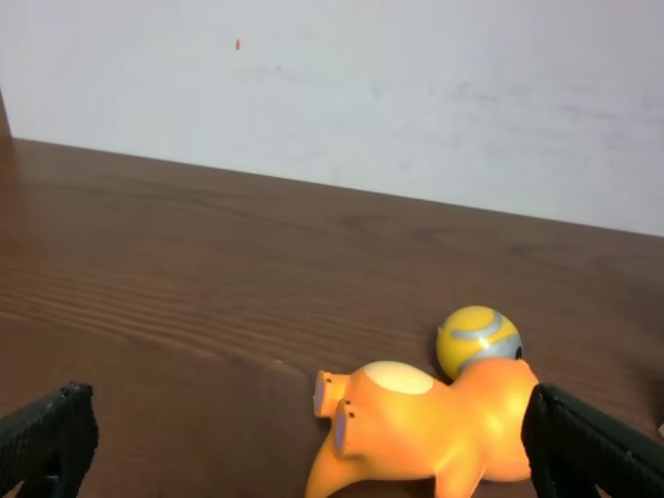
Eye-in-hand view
Tell me how far into the scene the point at (105, 130) sits, measured from the camera. In inches, please.
23.8

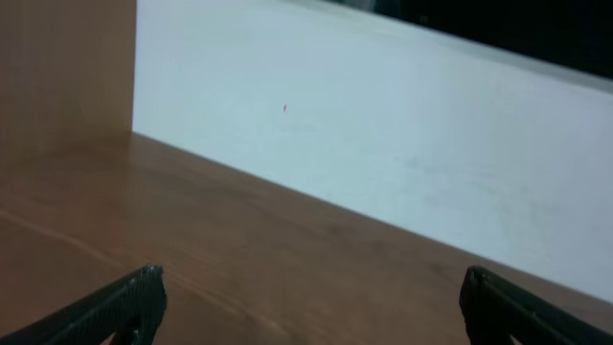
Tell me how far into the scene the point at (164, 106) sits, measured from the camera. In inches, please.
26.4

